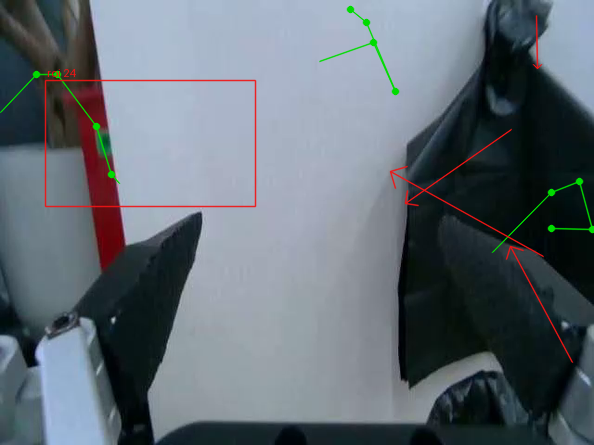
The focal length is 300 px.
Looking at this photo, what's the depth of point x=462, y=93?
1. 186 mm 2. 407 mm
2.
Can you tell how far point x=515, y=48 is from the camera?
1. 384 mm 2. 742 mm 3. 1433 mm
1.
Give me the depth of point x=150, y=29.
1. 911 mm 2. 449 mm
2.
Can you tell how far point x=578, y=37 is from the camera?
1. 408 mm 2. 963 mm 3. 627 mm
1.
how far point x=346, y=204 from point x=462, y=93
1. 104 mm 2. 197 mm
2.
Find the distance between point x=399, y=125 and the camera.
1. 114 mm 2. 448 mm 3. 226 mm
2.
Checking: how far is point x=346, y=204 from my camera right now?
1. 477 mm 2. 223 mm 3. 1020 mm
1.
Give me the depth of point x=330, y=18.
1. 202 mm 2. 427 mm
2.
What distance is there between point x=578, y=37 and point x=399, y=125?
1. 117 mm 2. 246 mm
2.
